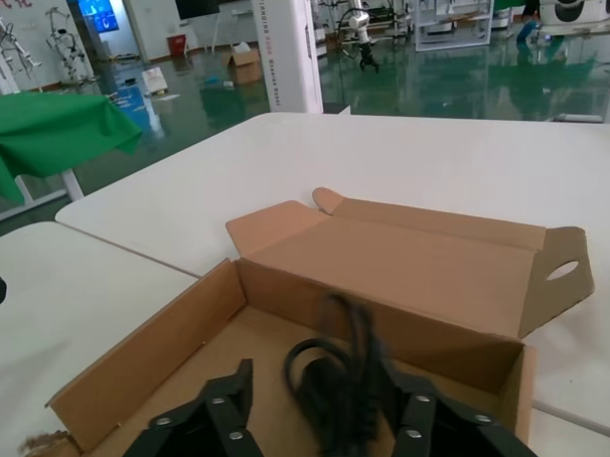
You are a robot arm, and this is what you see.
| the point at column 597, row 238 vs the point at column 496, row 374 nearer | The point at column 496, row 374 |
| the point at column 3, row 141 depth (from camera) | 147.8 cm |
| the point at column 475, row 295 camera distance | 29.4 cm |
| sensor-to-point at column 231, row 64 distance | 468.3 cm |
